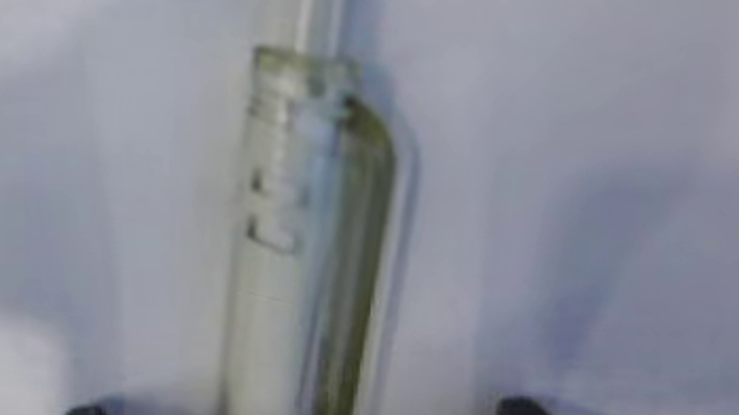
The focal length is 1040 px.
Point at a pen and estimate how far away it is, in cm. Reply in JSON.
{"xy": [318, 151], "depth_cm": 10.9}
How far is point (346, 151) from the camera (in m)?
0.11
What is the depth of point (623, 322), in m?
0.12
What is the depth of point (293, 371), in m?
0.11
